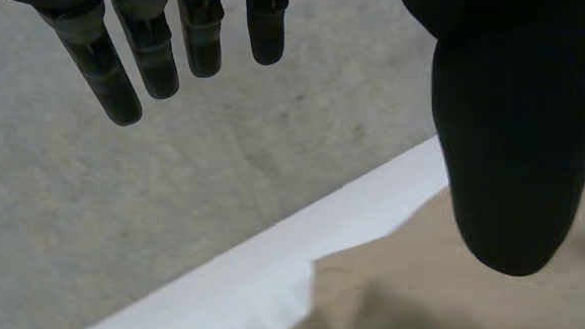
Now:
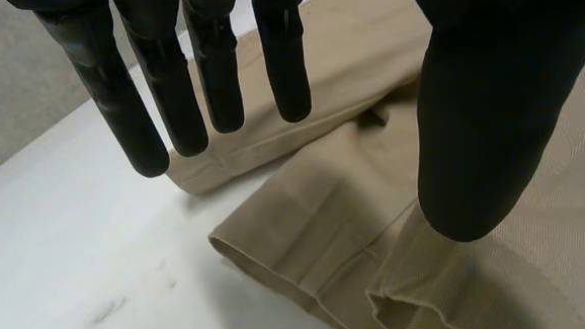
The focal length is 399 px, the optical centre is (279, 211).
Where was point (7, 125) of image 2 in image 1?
[64, 233]
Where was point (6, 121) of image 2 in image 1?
[64, 229]
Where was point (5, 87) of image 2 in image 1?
[76, 196]
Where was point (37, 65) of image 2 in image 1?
[115, 181]
